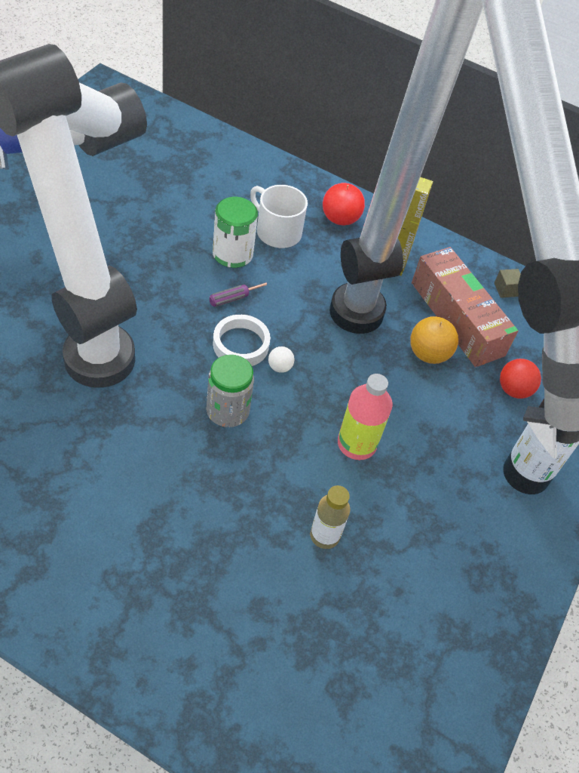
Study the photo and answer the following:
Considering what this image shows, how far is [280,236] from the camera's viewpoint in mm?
1583

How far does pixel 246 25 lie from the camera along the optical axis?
191.6cm

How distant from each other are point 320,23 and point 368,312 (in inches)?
28.25

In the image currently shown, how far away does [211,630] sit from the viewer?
1.166 meters

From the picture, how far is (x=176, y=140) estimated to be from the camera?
175.2 centimetres

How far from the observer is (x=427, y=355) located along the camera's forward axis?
1442 mm

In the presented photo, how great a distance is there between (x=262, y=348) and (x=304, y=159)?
0.828 m

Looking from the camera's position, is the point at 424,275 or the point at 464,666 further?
the point at 424,275

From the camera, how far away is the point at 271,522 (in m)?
1.273

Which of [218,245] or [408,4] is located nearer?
[218,245]

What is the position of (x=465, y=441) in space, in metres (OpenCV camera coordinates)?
(0.286, 0.090, 1.398)

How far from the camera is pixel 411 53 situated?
5.756 feet

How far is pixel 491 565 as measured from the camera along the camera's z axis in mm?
1273

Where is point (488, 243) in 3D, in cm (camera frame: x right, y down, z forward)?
(45.8, -32.8, 198.2)

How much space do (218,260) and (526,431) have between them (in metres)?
0.627

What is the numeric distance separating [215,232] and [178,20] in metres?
0.770

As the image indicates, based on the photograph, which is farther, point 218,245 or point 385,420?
point 218,245
